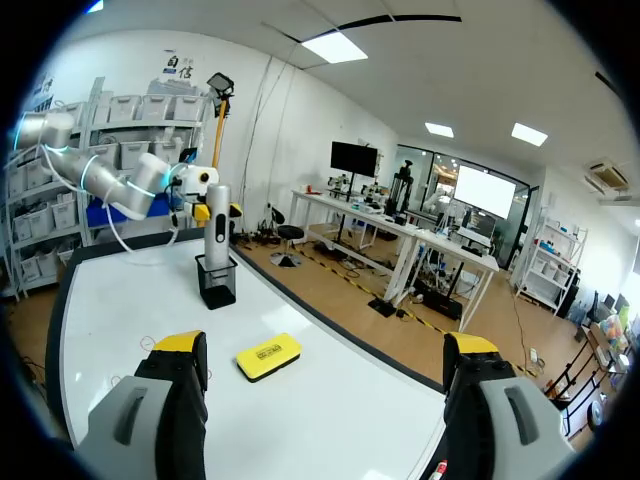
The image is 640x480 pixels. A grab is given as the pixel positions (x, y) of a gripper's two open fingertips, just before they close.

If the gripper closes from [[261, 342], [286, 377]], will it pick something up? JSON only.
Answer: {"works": true}

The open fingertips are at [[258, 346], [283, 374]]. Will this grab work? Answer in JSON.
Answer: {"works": true}

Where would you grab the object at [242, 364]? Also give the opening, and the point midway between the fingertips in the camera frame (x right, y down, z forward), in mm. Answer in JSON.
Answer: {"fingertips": [[240, 350], [273, 385]], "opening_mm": 90, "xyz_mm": [-114, 199, 288]}

